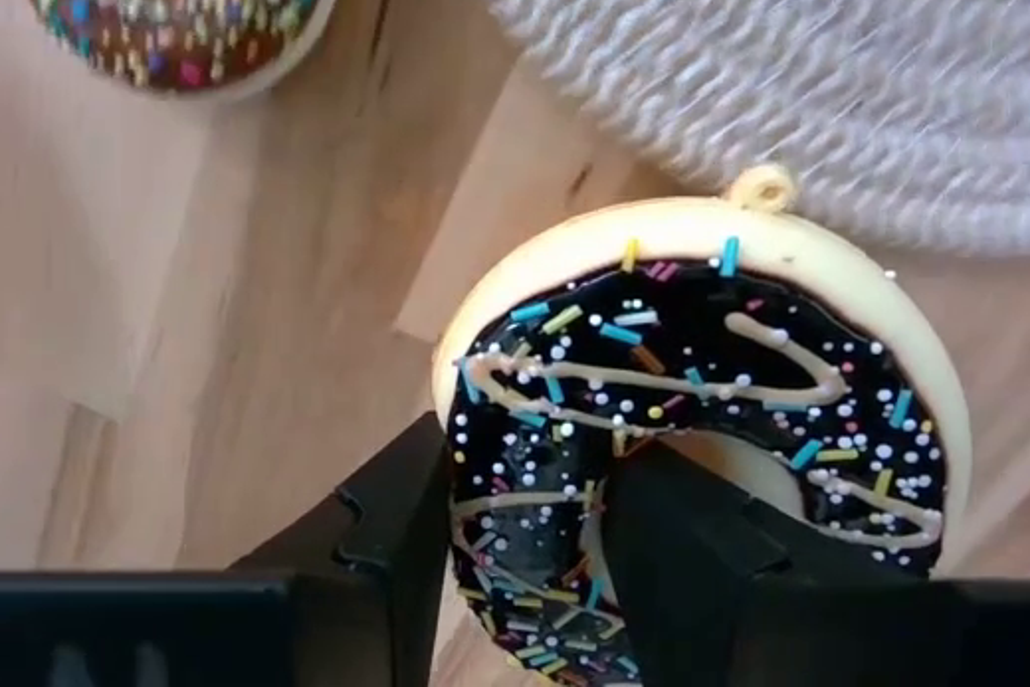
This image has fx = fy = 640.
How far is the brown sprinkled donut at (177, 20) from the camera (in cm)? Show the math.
Physical span ≈ 3.4 cm
Edges: (56, 37), (319, 37)
Span in the image = 319 − 56 = 263 px
Depth = focal length × physical span ÷ span in the image = 640 × 3.4 ÷ 263 = 8.3 cm
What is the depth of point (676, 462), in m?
0.086
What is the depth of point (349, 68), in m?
0.097
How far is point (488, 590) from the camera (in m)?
0.093
